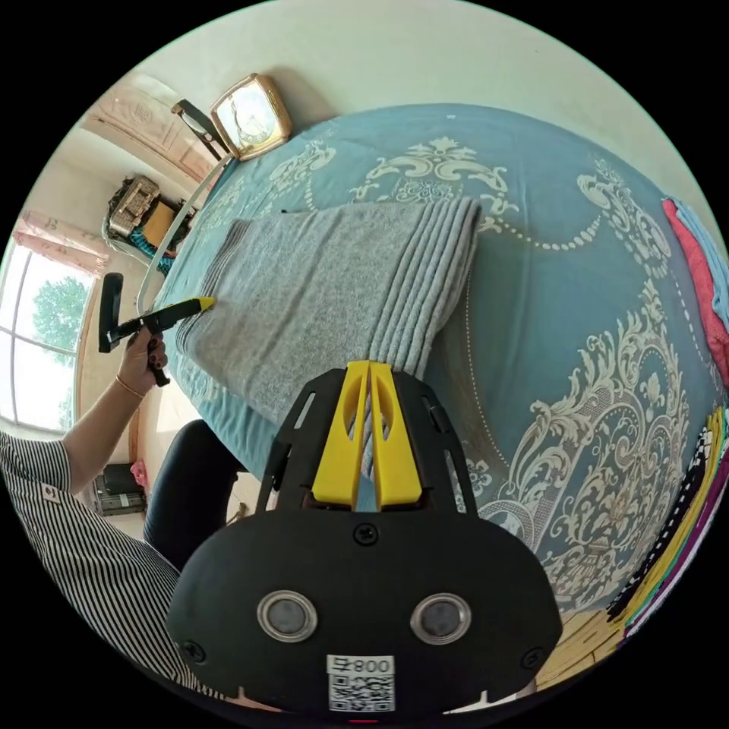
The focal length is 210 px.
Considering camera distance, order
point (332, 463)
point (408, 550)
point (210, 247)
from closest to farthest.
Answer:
point (408, 550), point (332, 463), point (210, 247)

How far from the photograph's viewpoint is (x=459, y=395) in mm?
199

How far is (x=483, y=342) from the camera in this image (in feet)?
0.65

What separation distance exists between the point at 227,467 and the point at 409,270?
1.651 feet

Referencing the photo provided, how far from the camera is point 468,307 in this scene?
0.683 feet

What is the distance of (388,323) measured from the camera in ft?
0.66

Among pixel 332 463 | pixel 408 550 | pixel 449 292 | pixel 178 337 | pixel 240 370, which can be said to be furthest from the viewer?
pixel 178 337

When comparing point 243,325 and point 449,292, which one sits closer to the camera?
point 449,292

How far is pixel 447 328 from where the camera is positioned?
21.3 centimetres

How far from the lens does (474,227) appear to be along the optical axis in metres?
0.19

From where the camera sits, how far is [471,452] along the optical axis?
18.5 cm

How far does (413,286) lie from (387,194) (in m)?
0.22

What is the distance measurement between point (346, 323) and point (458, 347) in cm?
12.0

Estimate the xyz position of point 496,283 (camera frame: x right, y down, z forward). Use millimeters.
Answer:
(143, -95, 200)

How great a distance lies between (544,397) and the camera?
6.58 inches

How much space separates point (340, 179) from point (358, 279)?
0.29 metres

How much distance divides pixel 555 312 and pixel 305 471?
0.876ft

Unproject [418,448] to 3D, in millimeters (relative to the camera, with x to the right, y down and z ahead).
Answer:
(18, 29, 73)

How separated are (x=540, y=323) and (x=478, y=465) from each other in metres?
0.16

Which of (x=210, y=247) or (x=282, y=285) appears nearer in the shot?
(x=282, y=285)

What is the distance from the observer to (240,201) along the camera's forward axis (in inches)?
18.58

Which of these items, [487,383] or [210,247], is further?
[210,247]

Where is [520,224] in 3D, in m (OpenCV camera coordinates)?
(0.200, -0.189, 0.195)
